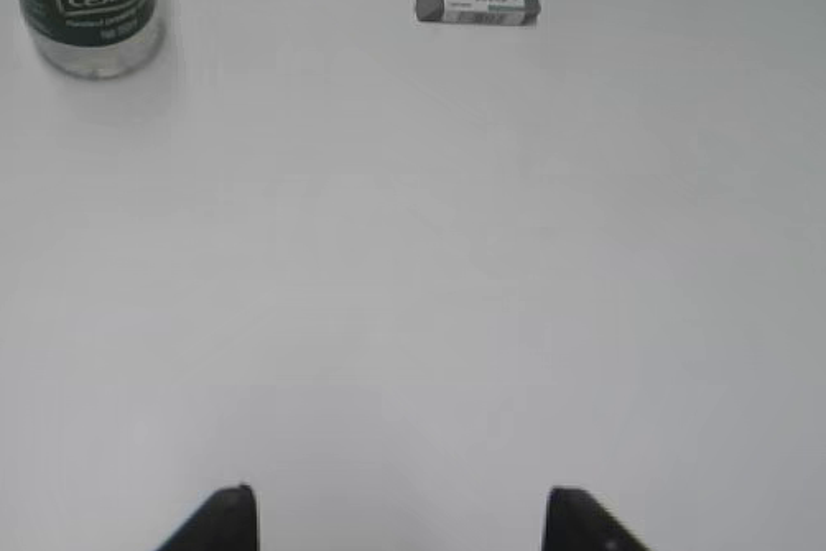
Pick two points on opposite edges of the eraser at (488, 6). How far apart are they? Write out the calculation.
Physical span: about 6.7 cm
Edge pixels: (415, 3), (540, 9)
Span in the image = sqrt((540 - 415)^2 + (9 - 3)^2) = 125 px
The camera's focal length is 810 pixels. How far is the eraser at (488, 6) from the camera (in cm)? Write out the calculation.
Depth = focal length * physical span / span in the image = 810 * 6.7 / 125 = 43.4 cm
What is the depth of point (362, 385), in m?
0.351
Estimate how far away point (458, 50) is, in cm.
42.4
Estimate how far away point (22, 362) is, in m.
0.328
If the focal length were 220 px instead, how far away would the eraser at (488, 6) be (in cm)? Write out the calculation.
Depth = focal length * physical span / span in the image = 220 * 6.7 / 125 = 11.8 cm
